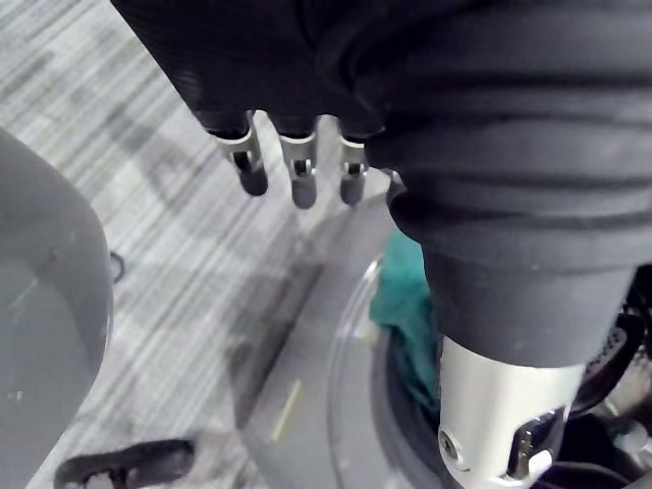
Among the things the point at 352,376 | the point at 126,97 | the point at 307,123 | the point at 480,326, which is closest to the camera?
the point at 480,326

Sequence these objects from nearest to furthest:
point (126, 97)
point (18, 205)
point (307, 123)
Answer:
point (307, 123) < point (18, 205) < point (126, 97)

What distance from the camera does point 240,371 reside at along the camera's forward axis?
0.614 m

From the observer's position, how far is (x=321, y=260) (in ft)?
2.360

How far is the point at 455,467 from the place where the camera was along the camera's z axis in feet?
0.287

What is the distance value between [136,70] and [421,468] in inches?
29.08

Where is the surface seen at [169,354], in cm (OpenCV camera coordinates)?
(-29.6, 17.7, 55.5)

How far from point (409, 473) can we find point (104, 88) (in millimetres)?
721

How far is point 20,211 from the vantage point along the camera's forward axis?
15.7cm

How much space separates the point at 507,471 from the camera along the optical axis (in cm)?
7.6

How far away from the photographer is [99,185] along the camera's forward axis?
0.521 m

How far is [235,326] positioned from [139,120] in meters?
0.417

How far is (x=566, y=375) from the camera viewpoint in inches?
2.41

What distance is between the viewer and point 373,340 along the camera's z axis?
41.6 cm

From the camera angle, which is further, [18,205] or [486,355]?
[18,205]

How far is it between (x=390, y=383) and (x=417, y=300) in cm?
10.4

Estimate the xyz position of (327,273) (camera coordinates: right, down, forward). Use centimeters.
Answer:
(-1.7, 3.9, 65.3)

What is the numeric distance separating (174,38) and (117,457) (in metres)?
0.661

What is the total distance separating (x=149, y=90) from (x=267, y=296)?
1.459ft

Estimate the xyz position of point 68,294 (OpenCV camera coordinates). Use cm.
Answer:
(-15.1, 2.3, 17.6)

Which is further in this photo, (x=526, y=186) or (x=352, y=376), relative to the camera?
(x=352, y=376)

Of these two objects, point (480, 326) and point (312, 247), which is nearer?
point (480, 326)

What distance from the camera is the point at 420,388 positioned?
0.351m
